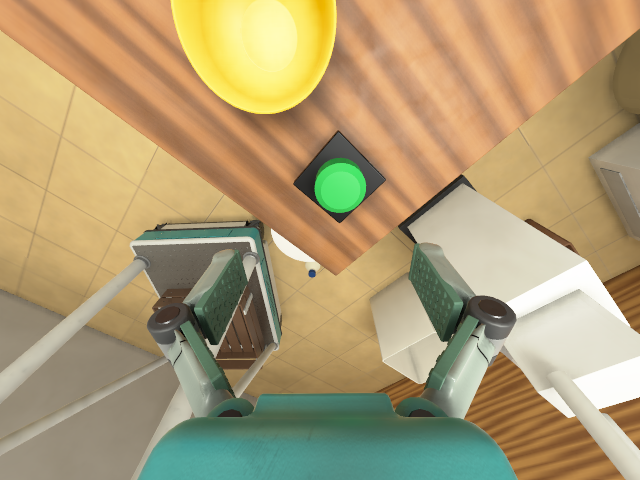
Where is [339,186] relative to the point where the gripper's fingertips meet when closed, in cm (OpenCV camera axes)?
(2.0, -7.8, 14.5)

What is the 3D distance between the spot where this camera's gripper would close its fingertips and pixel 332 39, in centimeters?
19.5

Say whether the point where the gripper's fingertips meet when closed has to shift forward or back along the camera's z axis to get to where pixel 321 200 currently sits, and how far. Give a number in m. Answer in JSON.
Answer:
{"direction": "forward", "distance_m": 0.158}

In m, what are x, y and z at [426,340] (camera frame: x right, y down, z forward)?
(0.631, 0.595, 1.380)

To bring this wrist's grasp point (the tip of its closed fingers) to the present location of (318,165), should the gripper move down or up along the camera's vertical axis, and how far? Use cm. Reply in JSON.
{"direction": "up", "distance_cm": 11.0}

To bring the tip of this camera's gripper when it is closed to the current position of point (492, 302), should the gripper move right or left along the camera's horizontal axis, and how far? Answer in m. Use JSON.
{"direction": "right", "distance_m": 0.061}

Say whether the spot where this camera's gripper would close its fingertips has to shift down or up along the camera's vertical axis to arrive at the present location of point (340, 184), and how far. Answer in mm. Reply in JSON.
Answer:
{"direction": "up", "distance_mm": 80}

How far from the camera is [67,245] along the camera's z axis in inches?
53.25

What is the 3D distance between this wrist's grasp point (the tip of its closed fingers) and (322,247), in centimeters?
25.1

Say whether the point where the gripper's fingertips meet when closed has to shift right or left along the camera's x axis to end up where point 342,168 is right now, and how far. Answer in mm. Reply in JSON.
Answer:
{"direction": "right", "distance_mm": 23}

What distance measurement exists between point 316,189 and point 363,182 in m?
0.058

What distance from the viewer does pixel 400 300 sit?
1.296 metres

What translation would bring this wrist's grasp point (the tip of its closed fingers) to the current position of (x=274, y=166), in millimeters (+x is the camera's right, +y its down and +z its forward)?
(-66, -114, 184)

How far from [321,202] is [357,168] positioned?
0.060 metres

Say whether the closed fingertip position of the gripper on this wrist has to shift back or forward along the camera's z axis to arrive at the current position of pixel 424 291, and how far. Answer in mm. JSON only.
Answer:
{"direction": "back", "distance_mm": 19}

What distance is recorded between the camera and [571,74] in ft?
0.852

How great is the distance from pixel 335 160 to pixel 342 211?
0.064m

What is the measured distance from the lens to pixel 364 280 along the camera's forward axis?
1.437 m

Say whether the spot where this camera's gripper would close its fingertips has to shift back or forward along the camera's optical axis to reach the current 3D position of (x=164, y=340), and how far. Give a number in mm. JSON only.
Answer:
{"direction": "back", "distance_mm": 49}

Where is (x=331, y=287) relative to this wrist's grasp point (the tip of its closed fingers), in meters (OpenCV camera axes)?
(0.069, 0.287, 1.338)
